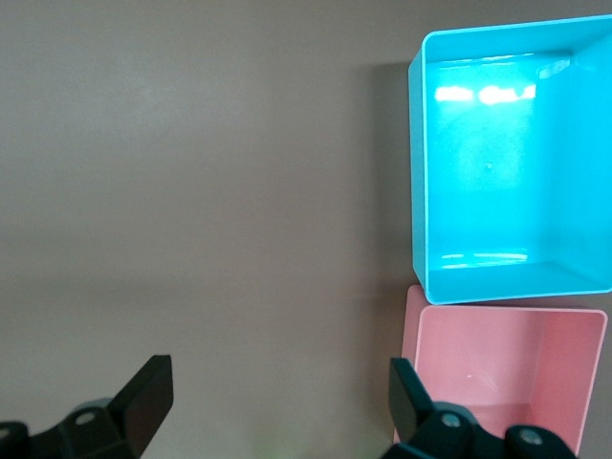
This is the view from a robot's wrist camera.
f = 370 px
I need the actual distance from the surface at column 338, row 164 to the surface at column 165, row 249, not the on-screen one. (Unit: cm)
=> 26.1
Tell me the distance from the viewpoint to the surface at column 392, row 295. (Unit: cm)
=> 52.9
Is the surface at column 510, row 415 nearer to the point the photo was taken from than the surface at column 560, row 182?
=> No
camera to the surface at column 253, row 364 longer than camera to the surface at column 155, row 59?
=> Yes
